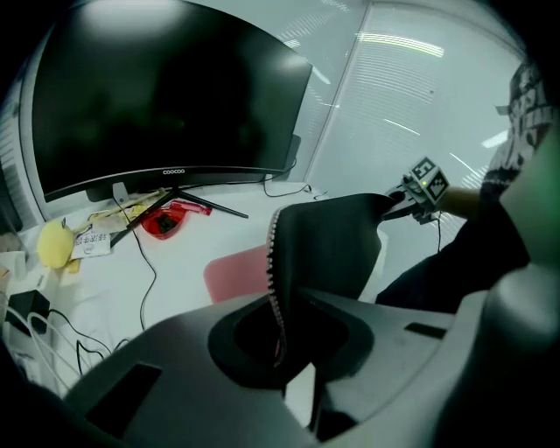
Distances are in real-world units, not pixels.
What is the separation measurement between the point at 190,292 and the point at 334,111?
3.303ft

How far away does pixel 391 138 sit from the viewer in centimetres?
47.8

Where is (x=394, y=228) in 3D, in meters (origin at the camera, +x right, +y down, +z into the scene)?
(0.601, 0.029, 0.581)

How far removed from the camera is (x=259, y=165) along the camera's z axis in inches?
13.68

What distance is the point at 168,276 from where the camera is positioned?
164 mm

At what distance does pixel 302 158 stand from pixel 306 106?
29.0cm

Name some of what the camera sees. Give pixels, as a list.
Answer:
- dark curved monitor (166, 95)

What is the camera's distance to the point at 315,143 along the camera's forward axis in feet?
2.386

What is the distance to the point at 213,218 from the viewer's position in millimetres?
312

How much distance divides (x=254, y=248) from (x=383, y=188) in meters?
0.702

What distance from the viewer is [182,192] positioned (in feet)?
1.010

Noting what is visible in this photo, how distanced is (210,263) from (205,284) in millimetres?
42

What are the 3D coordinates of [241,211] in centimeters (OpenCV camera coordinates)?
(-11.8, -3.6, 37.5)

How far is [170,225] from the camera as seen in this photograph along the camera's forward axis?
22.8 centimetres

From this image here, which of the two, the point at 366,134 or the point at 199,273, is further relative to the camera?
the point at 366,134

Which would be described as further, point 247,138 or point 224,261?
point 247,138

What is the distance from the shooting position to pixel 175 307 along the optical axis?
0.448ft

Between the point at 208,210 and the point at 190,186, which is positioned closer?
the point at 208,210
